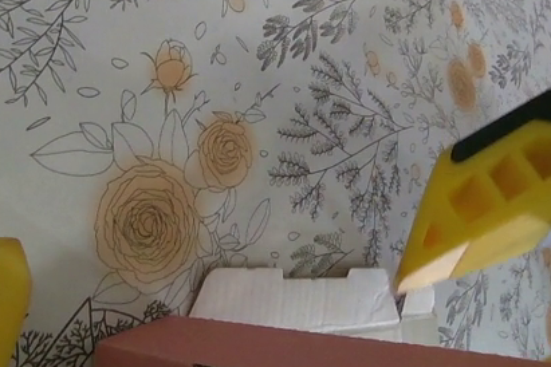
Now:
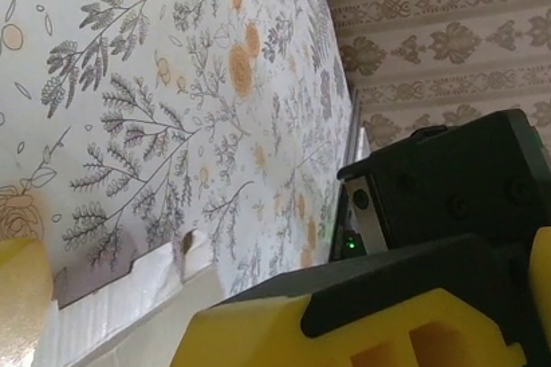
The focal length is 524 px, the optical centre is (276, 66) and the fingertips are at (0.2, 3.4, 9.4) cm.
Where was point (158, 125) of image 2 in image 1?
[366, 109]
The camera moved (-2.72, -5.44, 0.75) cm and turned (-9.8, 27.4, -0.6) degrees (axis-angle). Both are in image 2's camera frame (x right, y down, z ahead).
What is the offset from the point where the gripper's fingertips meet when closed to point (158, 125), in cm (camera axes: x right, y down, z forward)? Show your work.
In image 1: (366, 109)
Lens distortion: small
With the camera's turn undone = (366, 109) rotated by (9.8, -27.4, 0.6) degrees = (109, 17)
Disparity in y = 17 - 125 = -108 px
Pixels from centre = 17 - 66 = -49 px
Depth = (focal length * move down - pixels from centre * move ahead) / disparity = (524 * (-5.44) - (-49) * 0.75) / (-108) = (-2850.56 - (-36.75)) / (-108) = -2813.81 / (-108) = 26.1 cm
Right of the camera = (x - centre x) * depth / focal length = (158 - 276) * 26.1 / 524 = -5.9 cm
Down from the camera = (y - centre y) * depth / focal length = (125 - 66) * 26.1 / 524 = 2.9 cm
From the fingertips = (right, down, depth) - fingertips = (-5.9, 2.9, 26.1) - (0.2, 3.4, 9.4) = (-6.1, -0.5, 16.7) cm
Would the fingertips close on that exact spot? no
